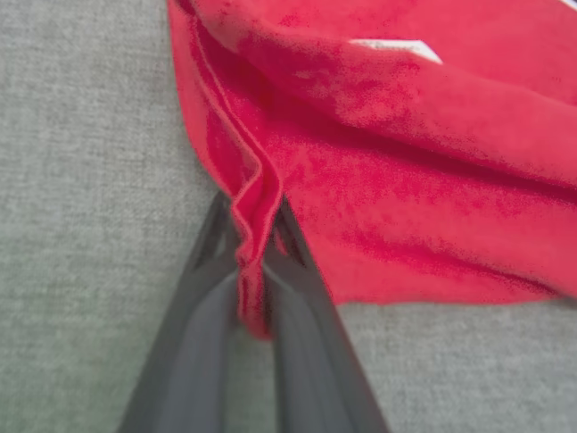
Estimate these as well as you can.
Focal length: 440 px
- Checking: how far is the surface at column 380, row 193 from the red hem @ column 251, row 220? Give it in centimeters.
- about 3.6 centimeters
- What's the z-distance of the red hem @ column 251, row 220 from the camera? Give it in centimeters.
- about 9.1 centimeters
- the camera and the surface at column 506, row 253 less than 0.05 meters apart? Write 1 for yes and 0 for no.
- 0
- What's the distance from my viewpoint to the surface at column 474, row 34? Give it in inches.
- about 5.5 inches
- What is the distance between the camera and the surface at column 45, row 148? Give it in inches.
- about 3.7 inches
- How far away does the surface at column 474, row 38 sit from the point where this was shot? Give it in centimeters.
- about 13.9 centimeters
